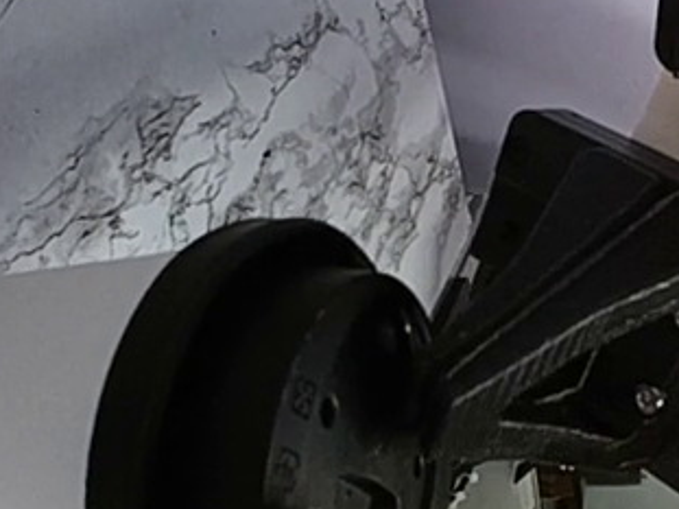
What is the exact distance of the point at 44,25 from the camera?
204 millimetres

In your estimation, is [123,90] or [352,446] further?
[123,90]

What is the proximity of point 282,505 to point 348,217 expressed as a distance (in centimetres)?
30.5

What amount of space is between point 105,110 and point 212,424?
166 millimetres

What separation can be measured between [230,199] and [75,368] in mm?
200

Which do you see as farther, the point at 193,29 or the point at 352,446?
the point at 193,29

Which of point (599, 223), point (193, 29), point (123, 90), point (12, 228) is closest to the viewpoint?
point (599, 223)

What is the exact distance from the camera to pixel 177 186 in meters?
0.26

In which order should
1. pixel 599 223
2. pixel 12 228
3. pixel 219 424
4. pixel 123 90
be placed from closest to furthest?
pixel 219 424 < pixel 599 223 < pixel 12 228 < pixel 123 90

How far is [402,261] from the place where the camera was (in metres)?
0.46

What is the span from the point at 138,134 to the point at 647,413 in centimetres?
18.2

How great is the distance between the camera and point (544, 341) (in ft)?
0.39

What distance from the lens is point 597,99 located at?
0.58 meters

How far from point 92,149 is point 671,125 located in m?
0.17

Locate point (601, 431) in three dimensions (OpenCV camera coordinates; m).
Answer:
(0.055, 0.039, 0.148)

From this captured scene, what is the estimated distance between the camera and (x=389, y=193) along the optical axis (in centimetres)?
44.5

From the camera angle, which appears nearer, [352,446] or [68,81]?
[352,446]

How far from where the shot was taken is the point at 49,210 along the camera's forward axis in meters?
0.21

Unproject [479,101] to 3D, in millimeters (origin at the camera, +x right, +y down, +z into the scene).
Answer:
(120, -130, 615)

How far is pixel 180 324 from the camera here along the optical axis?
9.5 cm

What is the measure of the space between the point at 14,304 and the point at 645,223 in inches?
4.73

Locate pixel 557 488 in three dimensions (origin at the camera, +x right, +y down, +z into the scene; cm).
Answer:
(93.5, 103.8, 303.4)

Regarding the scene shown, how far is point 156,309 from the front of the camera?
9.8cm
